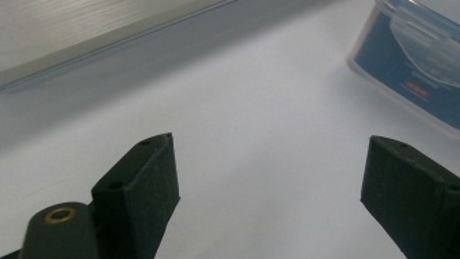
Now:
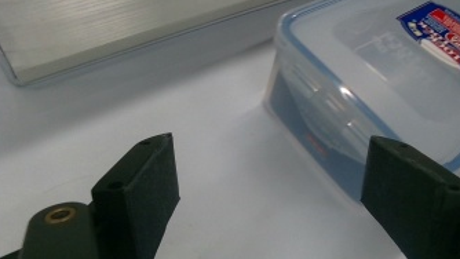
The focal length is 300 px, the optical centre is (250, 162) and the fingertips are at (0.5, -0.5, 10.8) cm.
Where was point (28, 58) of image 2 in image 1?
[0, 61]
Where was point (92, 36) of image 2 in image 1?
[67, 35]
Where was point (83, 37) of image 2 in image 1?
[57, 37]
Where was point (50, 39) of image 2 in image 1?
[22, 40]
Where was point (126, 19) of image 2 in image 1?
[103, 15]
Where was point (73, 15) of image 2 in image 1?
[46, 15]
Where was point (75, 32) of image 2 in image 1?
[49, 32]
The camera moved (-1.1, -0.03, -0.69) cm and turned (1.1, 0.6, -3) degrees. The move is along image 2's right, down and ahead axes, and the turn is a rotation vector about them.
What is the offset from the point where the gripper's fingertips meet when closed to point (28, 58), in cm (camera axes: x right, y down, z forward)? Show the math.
In image 1: (0, 61)
Lens distortion: small
With the camera's turn undone = (0, 61) rotated by (-1.1, -0.6, 3) degrees = (2, 54)
Disparity in x = 2 - 28 = -26 px
Pixels from centre = 2 - 250 = -248 px
Depth = (focal length * move right - pixels from centre * move ahead) / disparity = (300 * (-1.1) - (-248) * (-0.69)) / (-26) = (-330 - 171.12) / (-26) = -501.12 / (-26) = 19.3 cm
Right of the camera ~ -14.5 cm
Down from the camera ~ -6.8 cm
From the fingertips = (right, down, depth) - fingertips = (-14.5, -6.8, 19.3) - (0.5, -0.5, 10.8) = (-15.0, -6.3, 8.5) cm
Would closing now pinch that exact spot? no
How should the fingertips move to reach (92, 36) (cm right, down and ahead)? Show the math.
In image 1: (67, 35)
Lens distortion: small
With the camera's turn undone = (67, 35) rotated by (-1.1, -0.6, 3) degrees = (71, 32)
Disparity in x = 71 - 92 = -21 px
Pixels from centre = 71 - 250 = -179 px
Depth = (focal length * move right - pixels from centre * move ahead) / disparity = (300 * (-1.1) - (-179) * (-0.69)) / (-21) = (-330 - 123.51) / (-21) = -453.51 / (-21) = 21.6 cm
Right of the camera ~ -11.5 cm
Down from the camera ~ -9.2 cm
From the fingertips = (right, down, depth) - fingertips = (-11.5, -9.2, 21.6) - (0.5, -0.5, 10.8) = (-12.0, -8.7, 10.8) cm
Would closing now pinch that exact spot? no
